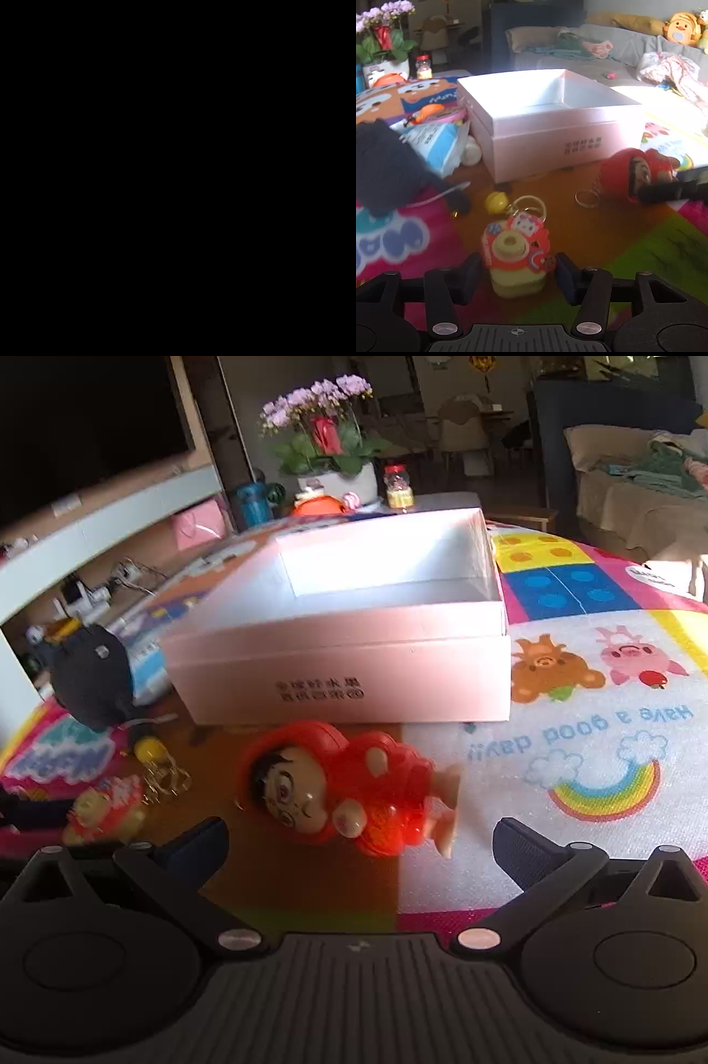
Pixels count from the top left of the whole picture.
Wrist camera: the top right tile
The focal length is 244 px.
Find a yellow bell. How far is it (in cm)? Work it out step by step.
Pixel: (495, 202)
Edge pixels: (484, 205), (509, 200)
Span in pixels = √((509 - 484)² + (205 - 200)²) = 25 px
Real span ≈ 2.2 cm
Depth = focal length · real span / span in pixels = 244 · 2.2 / 25 = 21.5 cm
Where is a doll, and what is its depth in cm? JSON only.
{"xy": [630, 176], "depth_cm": 19.3}
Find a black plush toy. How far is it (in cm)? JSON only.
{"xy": [381, 170], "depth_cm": 17.2}
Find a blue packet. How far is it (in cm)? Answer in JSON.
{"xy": [437, 140], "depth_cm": 23.0}
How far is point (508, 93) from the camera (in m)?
0.375
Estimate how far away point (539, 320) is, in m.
0.137
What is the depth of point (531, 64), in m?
1.581
